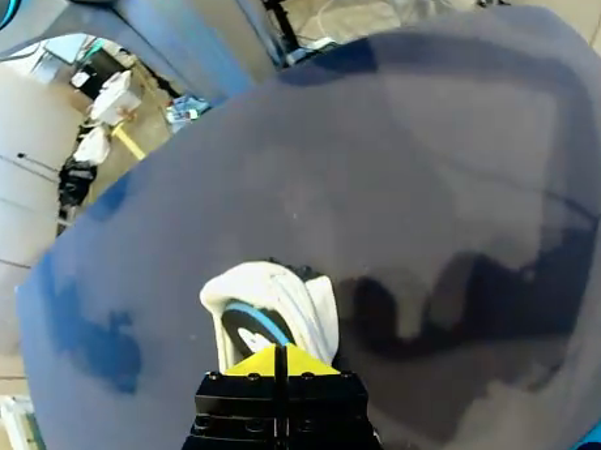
Depth comparison of the shoe seen at (269, 307) and point (179, 166): the farther is point (179, 166).
From the lens, point (342, 103) is about 13 inches away.
Of point (200, 278) and point (119, 270), the camera is closer to point (200, 278).
Of point (286, 320) and point (243, 373), the more distant from the viewpoint is point (286, 320).
The distance from the shoe seen at (269, 307) to point (119, 270) is 13 inches.
The camera is separated from point (191, 338) by 11 inches.
